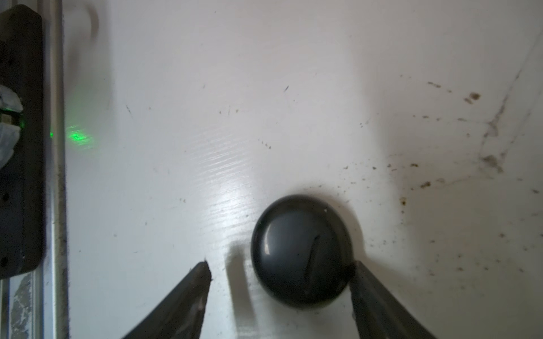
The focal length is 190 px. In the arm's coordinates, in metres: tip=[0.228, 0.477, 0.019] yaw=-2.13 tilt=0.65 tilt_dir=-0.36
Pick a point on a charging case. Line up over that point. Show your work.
Charging case: pixel (300, 249)
Where the gripper would land: (276, 273)
Error right in the image ≈ 0.013 m
Error up in the image ≈ 0.014 m
Image right, in the arm's axes = (cos(yaw), sin(yaw)) = (cos(-2.13), sin(-2.13)) = (-0.531, -0.848)
Image up, in the arm's axes = (-sin(yaw), cos(yaw)) = (0.848, -0.531)
Move = error right * image right + error up * image up = 0.013 * (-0.531, -0.848) + 0.014 * (0.848, -0.531) = (0.005, -0.018) m
Goal = tip + move = (0.228, 0.477) + (0.005, -0.018) = (0.233, 0.459) m
Length of the move = sqrt(0.005^2 + (-0.018)^2) = 0.019 m
Lined up already (within 0.02 m)? 0.019 < 0.02, so yes
